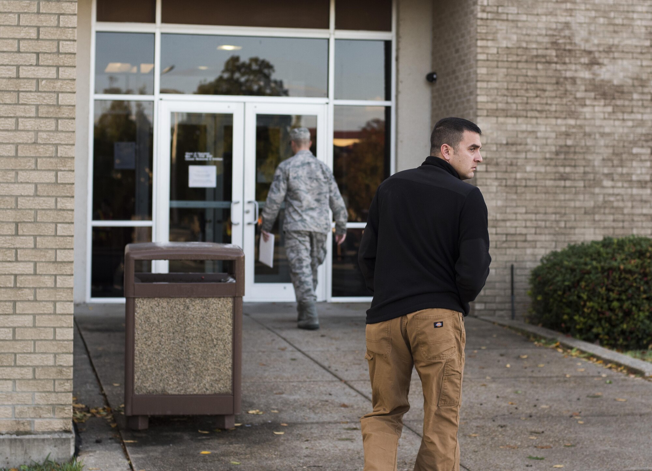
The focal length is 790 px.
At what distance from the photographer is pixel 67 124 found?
14.3 ft

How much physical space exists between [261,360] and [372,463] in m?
3.78

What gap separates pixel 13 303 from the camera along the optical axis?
432cm

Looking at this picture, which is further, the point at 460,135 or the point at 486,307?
the point at 486,307

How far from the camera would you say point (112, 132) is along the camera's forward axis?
1030cm

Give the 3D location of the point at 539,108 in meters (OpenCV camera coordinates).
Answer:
(2.61, -1.56, 9.68)

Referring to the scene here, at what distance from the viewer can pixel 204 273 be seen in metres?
5.27

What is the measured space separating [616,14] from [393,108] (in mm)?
3073

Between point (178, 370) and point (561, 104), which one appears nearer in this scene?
point (178, 370)

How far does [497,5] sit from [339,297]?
4363 mm

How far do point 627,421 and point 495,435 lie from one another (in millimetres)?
1047

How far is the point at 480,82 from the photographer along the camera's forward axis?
9523 millimetres

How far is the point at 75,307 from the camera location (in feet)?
33.2

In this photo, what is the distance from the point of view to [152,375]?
4.82 meters

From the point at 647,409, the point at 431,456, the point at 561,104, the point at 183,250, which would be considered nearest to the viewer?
the point at 431,456

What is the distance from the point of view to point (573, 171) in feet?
32.0

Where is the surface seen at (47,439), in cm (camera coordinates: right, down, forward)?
(-150, 110, 427)

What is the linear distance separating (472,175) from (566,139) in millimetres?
6631

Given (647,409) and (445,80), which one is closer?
(647,409)

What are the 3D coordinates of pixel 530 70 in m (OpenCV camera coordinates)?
(2.50, -2.02, 9.65)

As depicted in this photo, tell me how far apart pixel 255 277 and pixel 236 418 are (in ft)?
17.8

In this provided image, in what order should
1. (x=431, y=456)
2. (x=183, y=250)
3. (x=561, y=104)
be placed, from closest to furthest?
(x=431, y=456) < (x=183, y=250) < (x=561, y=104)

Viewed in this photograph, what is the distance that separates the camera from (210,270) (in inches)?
409
